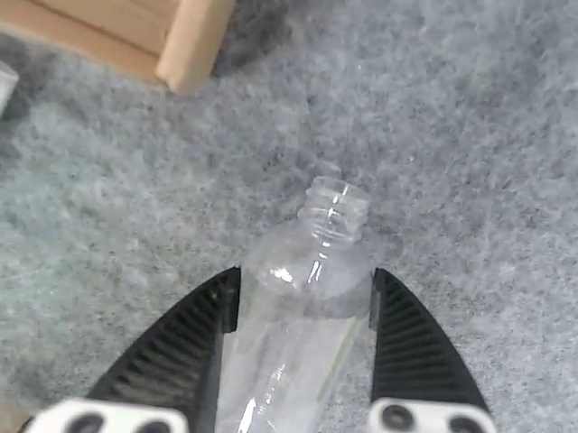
(1) The point at column 517, row 198 vs the point at column 463, row 37, which is nearer the lens? Format: JSON
Solution: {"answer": "point at column 463, row 37"}
(2) What is the depth separation between the point at column 277, row 85 and the point at column 31, row 373, the farther of the two, in cm? No need to be exact. Format: JSON
Solution: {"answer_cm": 3}
(3) Is the camera more than 26 cm away from the open-necked bottle at column 311, row 297? Format: JSON
Solution: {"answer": false}
